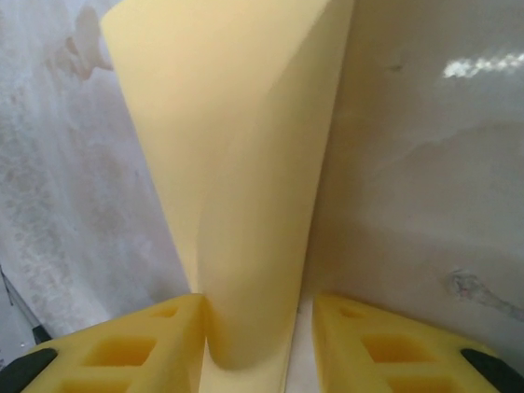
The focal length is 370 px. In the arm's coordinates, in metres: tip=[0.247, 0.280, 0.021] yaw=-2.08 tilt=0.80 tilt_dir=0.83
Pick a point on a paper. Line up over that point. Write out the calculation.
Paper: pixel (227, 48)
Going straight down, the gripper lands at: (262, 310)
Offset right in the picture: about -0.012 m
Offset up in the picture: about 0.064 m
Picture right, in the arm's axes = (cos(yaw), sin(yaw)) = (cos(-2.08), sin(-2.08)) = (-0.487, -0.873)
Picture up, in the arm's axes = (-sin(yaw), cos(yaw)) = (0.873, -0.487)
Move = offset right * picture right + offset up * picture up = -0.012 * (-0.487, -0.873) + 0.064 * (0.873, -0.487) = (0.062, -0.021) m
Goal = tip + move = (0.247, 0.280) + (0.062, -0.021) = (0.309, 0.259) m
Length of the move = sqrt(0.062^2 + (-0.021)^2) = 0.065 m
Already lined up (within 0.02 m)? 0.065 >= 0.02, so no
